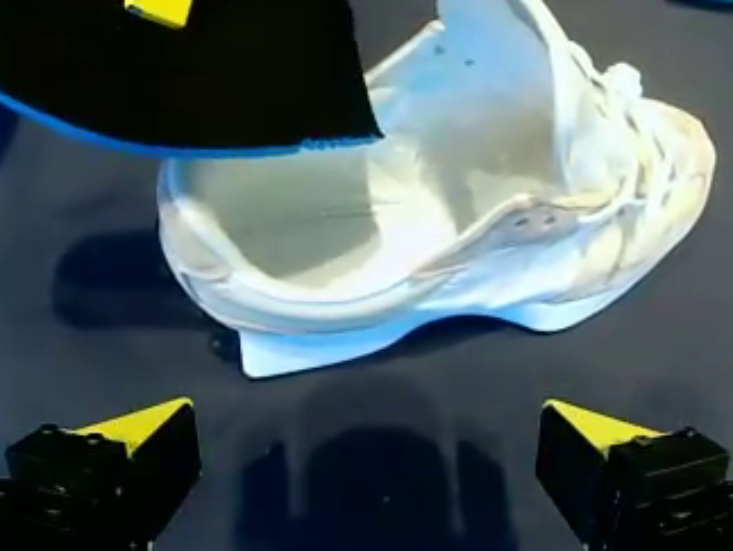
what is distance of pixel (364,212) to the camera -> 0.215 m.
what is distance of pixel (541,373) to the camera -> 0.233 m.
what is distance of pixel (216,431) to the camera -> 0.227 m.
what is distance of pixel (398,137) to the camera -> 0.202 m.
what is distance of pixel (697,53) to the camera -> 0.303 m.
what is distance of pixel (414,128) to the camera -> 0.196 m.
